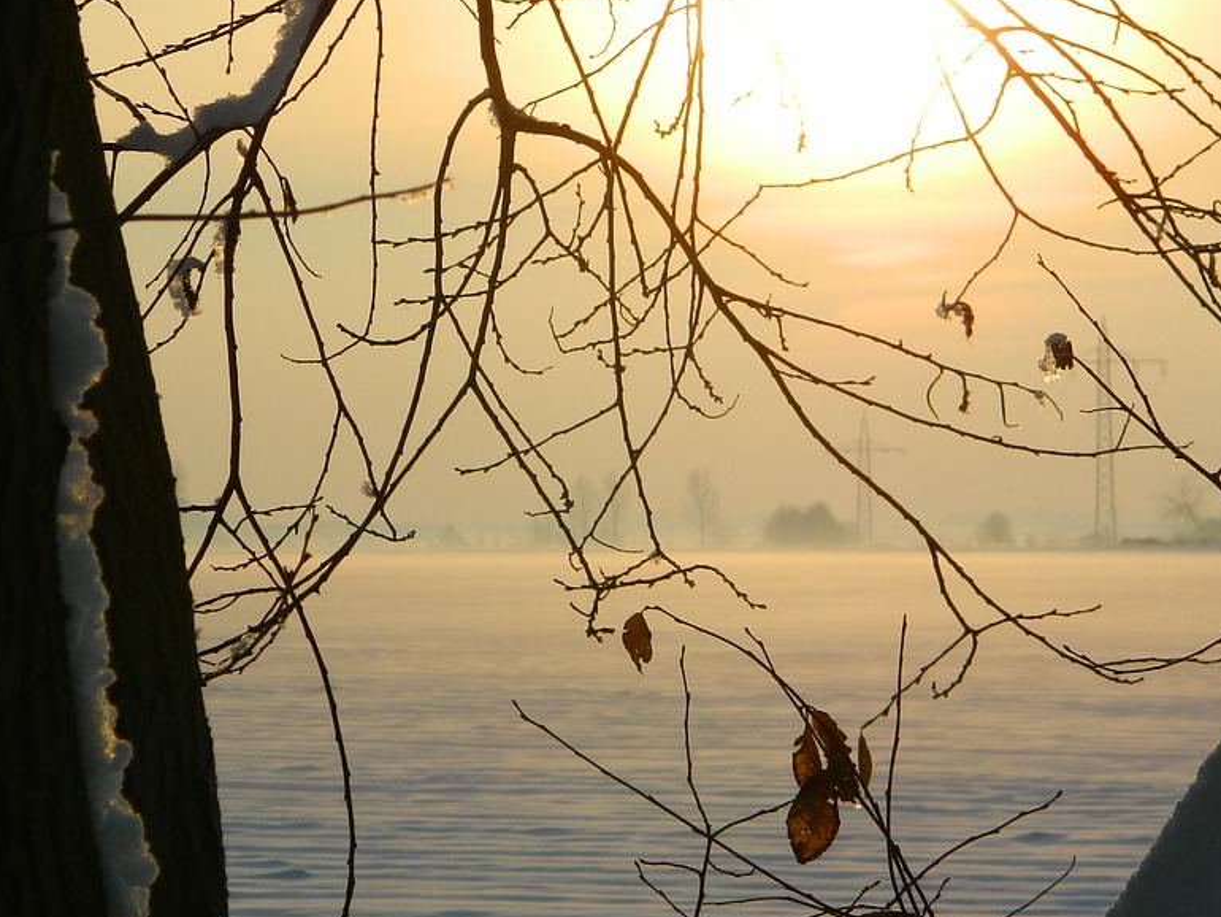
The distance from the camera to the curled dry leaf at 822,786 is 1.44 m.
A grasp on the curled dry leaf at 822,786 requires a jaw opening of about 0.04 m.
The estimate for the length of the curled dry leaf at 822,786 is 0.07 m.
